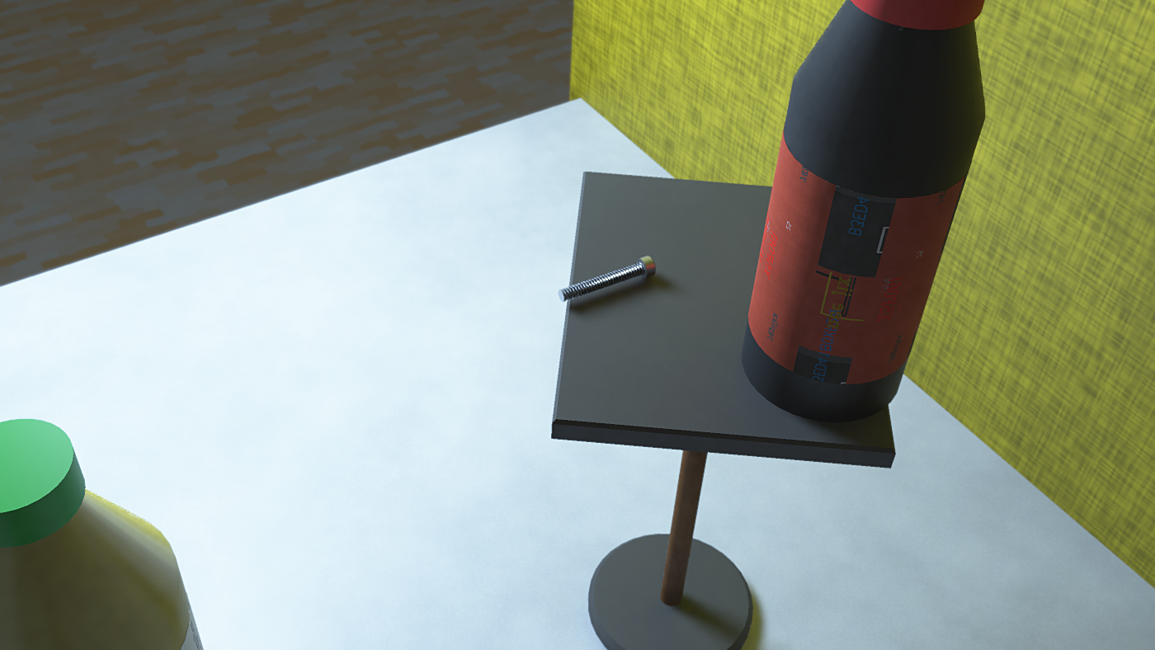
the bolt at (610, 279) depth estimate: 365 mm
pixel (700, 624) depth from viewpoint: 468 mm
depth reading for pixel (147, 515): 504 mm
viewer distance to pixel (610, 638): 463 mm
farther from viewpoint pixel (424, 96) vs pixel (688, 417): pixel (424, 96)
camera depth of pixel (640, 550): 492 mm
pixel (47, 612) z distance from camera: 304 mm
